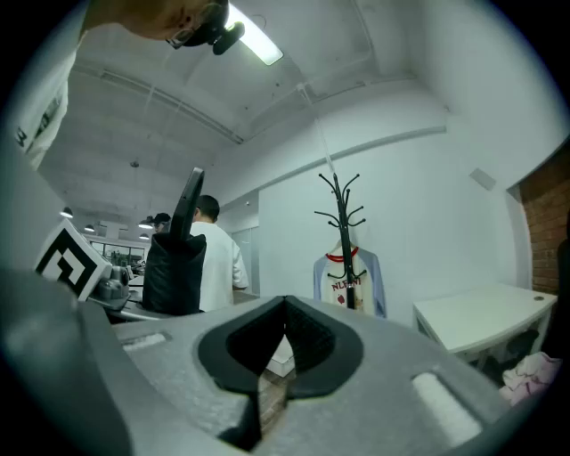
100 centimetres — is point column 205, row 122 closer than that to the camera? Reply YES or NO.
NO
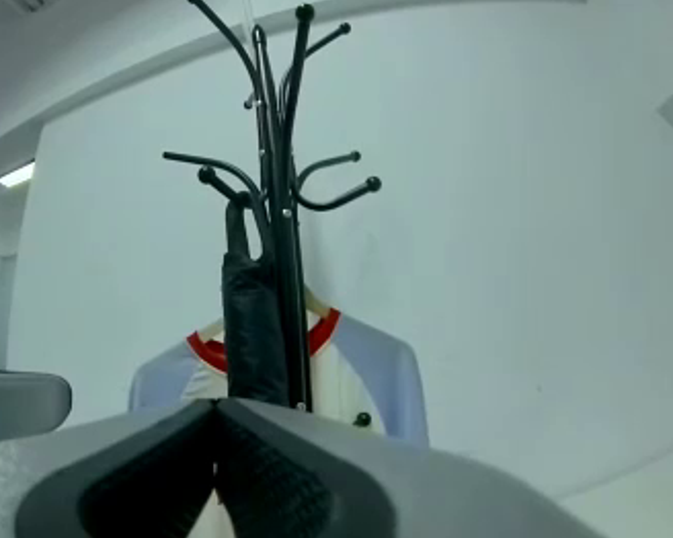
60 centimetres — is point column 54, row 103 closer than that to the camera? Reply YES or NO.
NO
